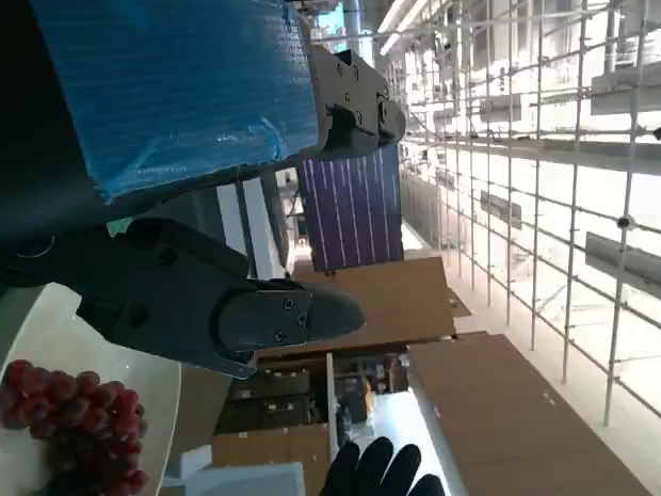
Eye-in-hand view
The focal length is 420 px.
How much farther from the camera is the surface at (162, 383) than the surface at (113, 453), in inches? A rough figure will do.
about 4 in
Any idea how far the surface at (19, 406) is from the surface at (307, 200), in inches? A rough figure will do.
about 51 in
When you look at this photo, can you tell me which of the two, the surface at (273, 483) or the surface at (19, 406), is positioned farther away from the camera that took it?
the surface at (273, 483)
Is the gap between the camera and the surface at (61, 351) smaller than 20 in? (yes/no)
yes
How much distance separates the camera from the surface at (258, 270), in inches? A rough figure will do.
about 57 in
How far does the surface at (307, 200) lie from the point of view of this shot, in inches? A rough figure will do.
about 61 in
